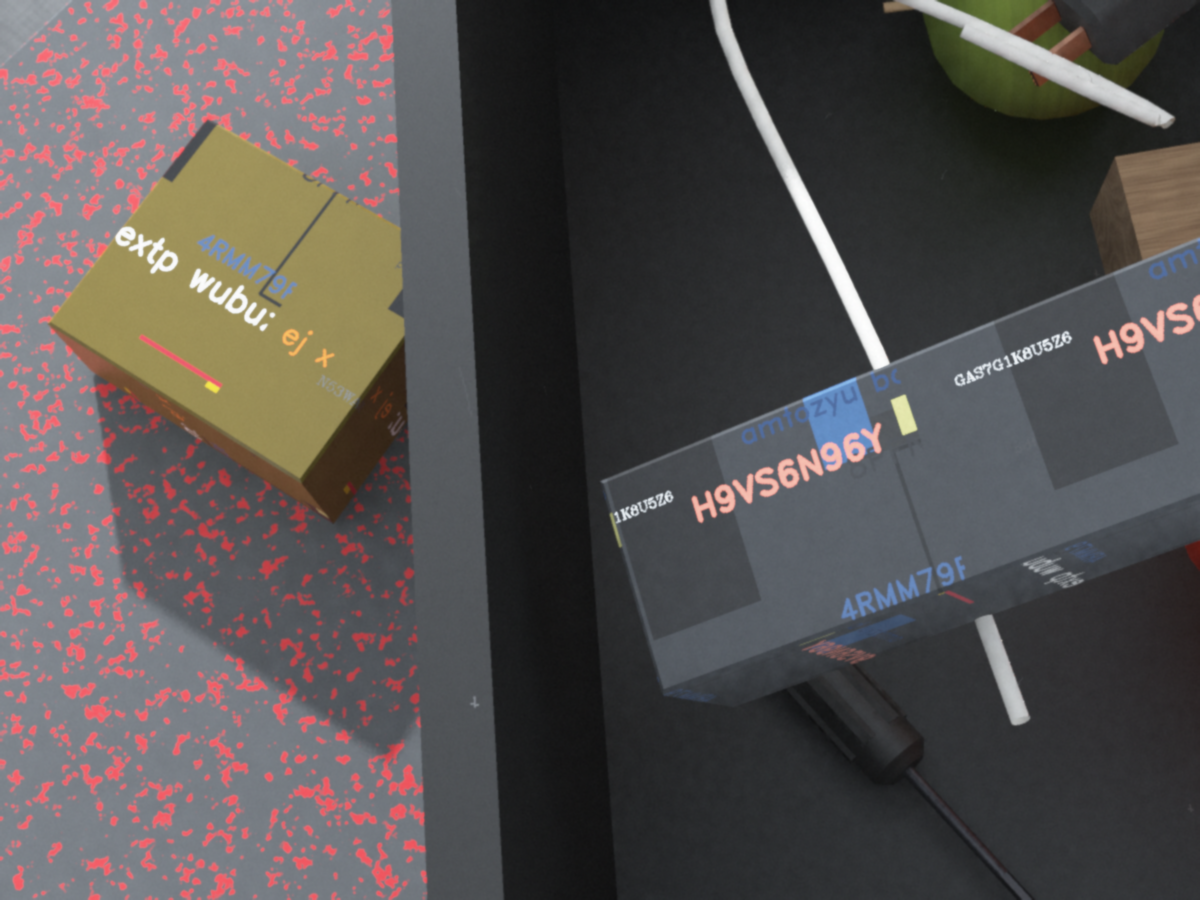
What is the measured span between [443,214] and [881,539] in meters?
0.098

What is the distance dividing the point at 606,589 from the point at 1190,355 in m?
0.209

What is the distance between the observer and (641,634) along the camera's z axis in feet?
1.679

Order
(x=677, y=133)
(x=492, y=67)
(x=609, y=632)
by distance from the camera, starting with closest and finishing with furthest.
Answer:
1. (x=492, y=67)
2. (x=609, y=632)
3. (x=677, y=133)

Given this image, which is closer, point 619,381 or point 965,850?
point 965,850

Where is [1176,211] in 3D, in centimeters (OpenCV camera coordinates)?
(12.9, -5.4, 45.7)

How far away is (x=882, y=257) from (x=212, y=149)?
0.180 meters

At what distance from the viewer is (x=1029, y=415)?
13.69 inches

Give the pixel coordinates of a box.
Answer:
(254,318)

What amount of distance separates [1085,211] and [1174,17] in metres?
0.074

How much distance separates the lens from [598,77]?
57.0 cm

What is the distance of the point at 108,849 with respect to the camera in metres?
0.513

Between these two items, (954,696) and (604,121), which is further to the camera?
(604,121)

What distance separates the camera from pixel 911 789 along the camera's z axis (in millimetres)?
490

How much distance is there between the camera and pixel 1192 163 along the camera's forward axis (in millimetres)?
460

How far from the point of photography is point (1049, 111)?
517 millimetres

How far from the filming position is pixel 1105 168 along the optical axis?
0.540m

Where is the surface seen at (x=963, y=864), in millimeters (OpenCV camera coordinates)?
(86, 98, 482)
